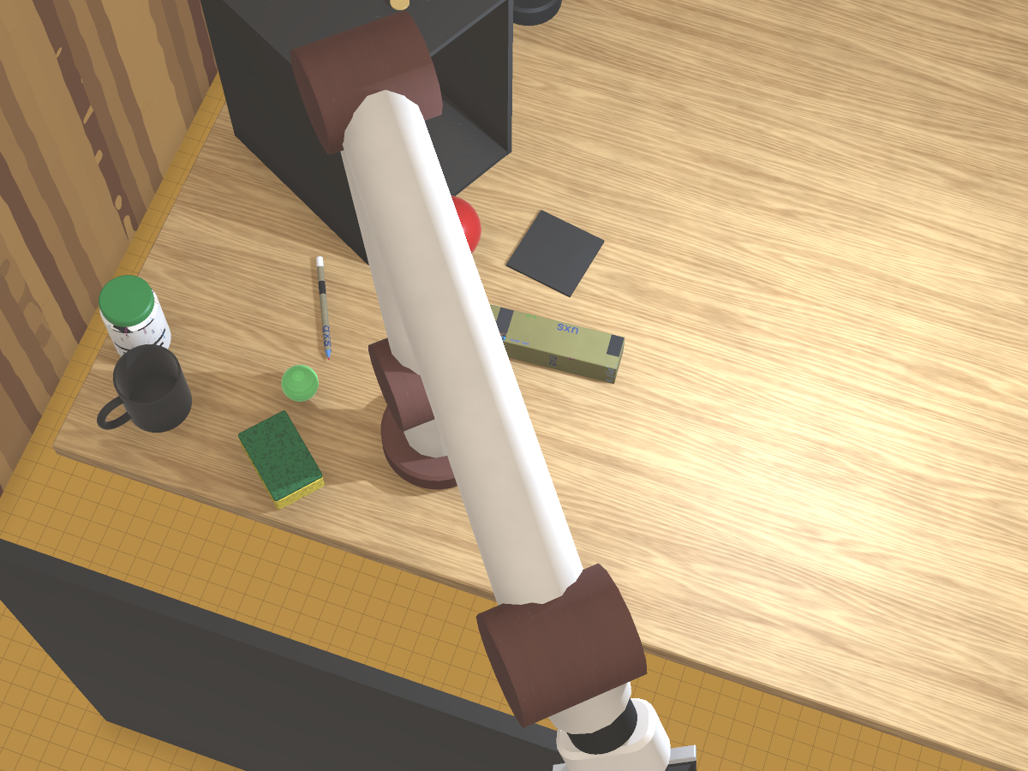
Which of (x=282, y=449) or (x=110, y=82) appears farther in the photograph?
(x=110, y=82)

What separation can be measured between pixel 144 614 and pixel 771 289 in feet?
2.75

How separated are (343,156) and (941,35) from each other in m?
1.01

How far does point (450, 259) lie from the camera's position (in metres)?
1.42

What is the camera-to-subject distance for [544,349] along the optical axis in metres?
1.98

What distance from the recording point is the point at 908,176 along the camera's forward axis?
212.9 cm

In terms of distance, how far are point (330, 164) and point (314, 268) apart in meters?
0.18

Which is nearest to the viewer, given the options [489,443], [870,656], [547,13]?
[489,443]

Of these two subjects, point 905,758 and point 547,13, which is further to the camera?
point 905,758

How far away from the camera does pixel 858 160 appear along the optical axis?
2138mm

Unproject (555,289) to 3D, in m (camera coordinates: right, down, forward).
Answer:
(0.051, -0.117, 2.053)

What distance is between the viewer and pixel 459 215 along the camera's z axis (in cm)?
201.3

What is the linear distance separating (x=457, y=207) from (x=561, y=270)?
0.15 meters

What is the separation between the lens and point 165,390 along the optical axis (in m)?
1.99

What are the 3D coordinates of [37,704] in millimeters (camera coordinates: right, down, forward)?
(-715, 479, 2531)

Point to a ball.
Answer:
(300, 383)

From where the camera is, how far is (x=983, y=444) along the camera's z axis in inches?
77.74

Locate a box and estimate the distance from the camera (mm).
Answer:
(559, 344), 1978 mm

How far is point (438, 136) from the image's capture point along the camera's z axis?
2.14 meters
